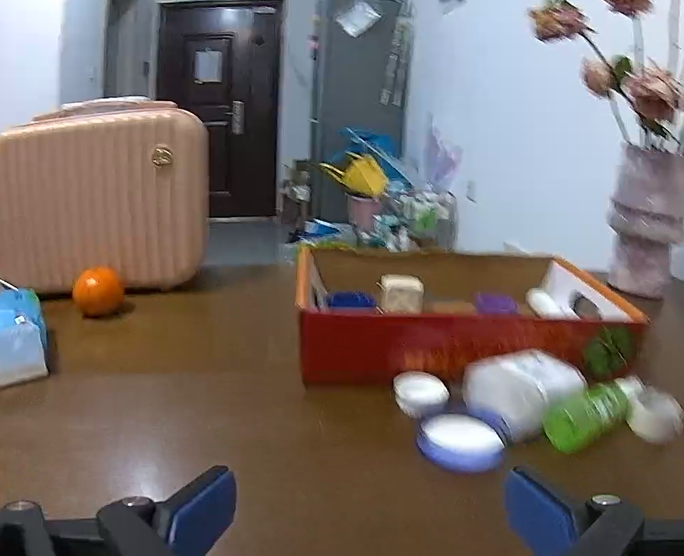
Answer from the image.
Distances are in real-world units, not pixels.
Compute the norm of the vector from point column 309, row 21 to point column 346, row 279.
176.0 in

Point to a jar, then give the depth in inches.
column 421, row 392, 15.8 in

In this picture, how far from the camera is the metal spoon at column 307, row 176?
I'd need a view that shows the metal spoon, and this one doesn't.

